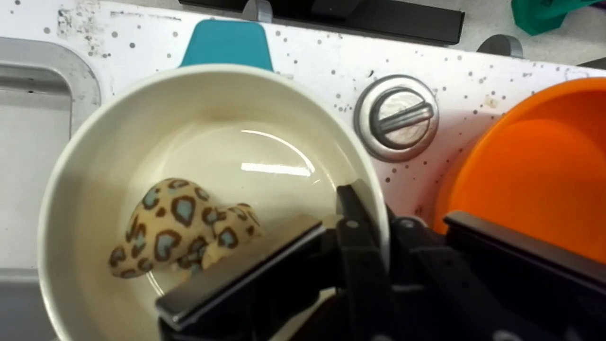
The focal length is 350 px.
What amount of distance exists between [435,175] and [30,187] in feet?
0.90

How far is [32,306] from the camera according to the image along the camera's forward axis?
0.23 meters

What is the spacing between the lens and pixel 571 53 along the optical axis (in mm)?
799

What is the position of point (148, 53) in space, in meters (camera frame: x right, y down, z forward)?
(-0.082, -0.062, 0.185)

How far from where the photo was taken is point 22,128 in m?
0.24

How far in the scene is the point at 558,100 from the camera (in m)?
0.17

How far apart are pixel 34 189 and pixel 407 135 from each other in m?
0.26

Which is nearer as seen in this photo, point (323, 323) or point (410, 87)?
point (323, 323)

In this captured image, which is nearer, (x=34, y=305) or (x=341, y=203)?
(x=341, y=203)

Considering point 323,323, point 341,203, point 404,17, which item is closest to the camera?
point 323,323

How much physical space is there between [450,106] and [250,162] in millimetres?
129

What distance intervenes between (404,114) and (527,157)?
0.07 meters

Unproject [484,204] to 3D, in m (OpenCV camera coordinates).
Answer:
(0.103, 0.019, 0.197)

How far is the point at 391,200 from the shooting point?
21.3cm

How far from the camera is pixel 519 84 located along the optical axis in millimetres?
214

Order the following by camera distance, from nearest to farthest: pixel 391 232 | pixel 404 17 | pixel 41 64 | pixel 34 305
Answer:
pixel 391 232 < pixel 41 64 < pixel 34 305 < pixel 404 17

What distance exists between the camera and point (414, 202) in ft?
0.71

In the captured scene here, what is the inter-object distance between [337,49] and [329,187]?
0.09 meters

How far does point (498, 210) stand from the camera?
198mm

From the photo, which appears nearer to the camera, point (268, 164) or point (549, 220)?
point (268, 164)

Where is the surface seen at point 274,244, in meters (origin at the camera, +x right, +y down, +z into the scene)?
(-0.009, 0.024, 0.114)

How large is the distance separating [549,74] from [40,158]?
0.34m

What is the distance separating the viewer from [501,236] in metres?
0.11
